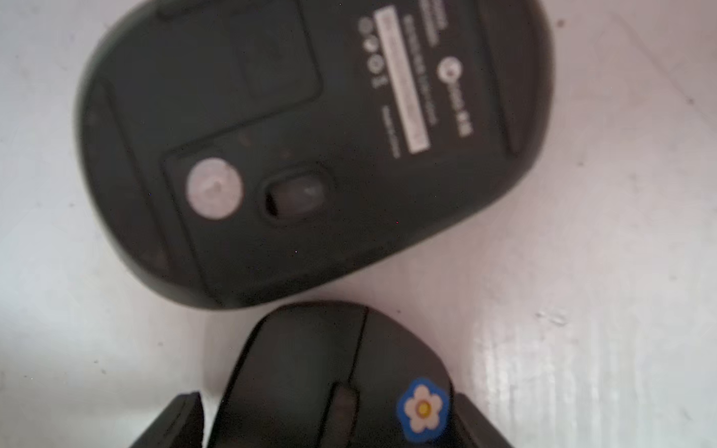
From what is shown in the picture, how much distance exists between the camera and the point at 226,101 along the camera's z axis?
60 millimetres

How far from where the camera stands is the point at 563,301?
95mm

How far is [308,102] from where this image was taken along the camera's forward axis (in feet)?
0.199

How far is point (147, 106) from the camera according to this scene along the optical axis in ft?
0.195

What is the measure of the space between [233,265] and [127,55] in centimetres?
4.1

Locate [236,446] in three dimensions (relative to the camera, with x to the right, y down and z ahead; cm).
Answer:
(-2.9, 4.9, 7.9)

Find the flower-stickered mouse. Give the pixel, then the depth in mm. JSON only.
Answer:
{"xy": [304, 443], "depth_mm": 79}

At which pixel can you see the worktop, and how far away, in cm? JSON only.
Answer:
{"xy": [648, 338], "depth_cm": 9.6}

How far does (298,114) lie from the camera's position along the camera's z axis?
0.061 m

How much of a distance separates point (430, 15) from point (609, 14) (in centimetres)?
5.1

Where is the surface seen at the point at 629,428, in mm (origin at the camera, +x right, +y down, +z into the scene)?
(73, 52, 101)

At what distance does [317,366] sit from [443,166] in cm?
5.4

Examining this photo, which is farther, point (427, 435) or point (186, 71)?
point (427, 435)

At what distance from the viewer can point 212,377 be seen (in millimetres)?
103

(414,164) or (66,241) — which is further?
(66,241)

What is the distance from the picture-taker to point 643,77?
8.5 cm

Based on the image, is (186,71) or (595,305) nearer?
(186,71)

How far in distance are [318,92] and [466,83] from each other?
0.026m

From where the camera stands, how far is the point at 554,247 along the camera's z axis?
0.305 ft
